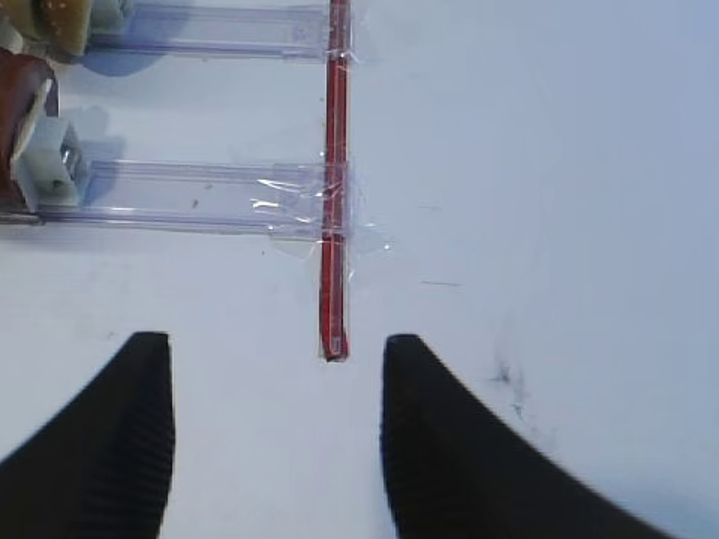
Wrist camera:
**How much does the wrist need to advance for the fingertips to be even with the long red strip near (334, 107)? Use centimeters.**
26.8 cm

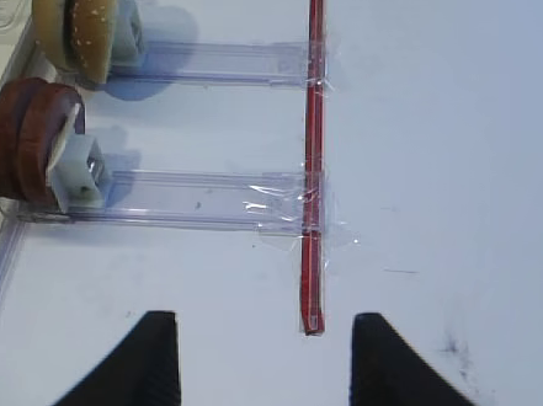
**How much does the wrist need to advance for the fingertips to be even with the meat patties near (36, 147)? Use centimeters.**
18.3 cm

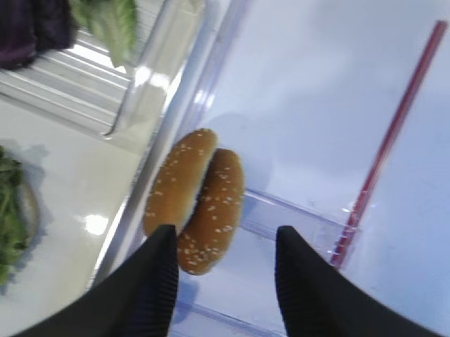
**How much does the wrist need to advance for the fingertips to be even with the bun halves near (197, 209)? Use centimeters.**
9.6 cm

